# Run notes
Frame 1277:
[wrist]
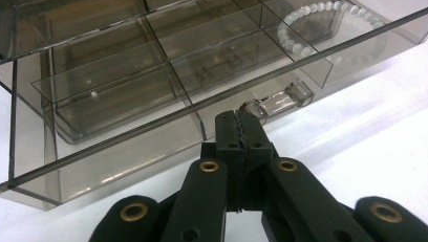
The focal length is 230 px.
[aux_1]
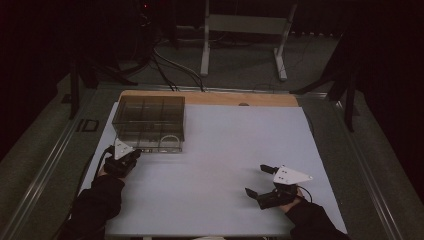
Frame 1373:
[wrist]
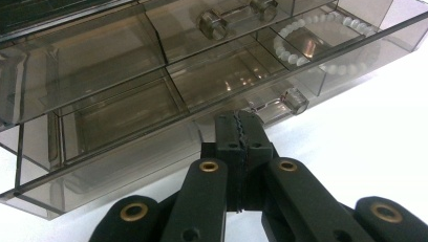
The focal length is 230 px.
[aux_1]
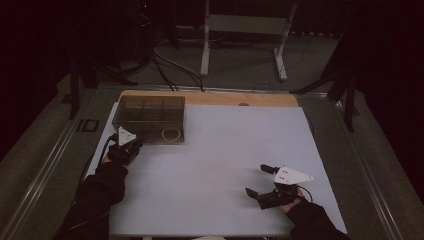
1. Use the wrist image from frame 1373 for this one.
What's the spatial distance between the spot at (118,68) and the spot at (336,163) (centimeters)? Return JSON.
{"answer_cm": 13.8}
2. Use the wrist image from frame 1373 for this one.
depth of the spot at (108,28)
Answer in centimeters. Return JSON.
{"answer_cm": 8.7}
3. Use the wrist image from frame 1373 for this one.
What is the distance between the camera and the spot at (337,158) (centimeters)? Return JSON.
{"answer_cm": 14.8}
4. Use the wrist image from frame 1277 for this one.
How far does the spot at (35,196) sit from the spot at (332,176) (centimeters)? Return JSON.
{"answer_cm": 14.9}
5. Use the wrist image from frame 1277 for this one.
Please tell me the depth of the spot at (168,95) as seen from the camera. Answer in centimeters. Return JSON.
{"answer_cm": 17.2}
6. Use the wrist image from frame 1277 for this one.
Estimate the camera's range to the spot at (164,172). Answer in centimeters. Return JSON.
{"answer_cm": 14.3}
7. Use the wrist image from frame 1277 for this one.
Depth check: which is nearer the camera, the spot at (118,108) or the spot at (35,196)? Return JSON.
{"answer": "spot at (35,196)"}
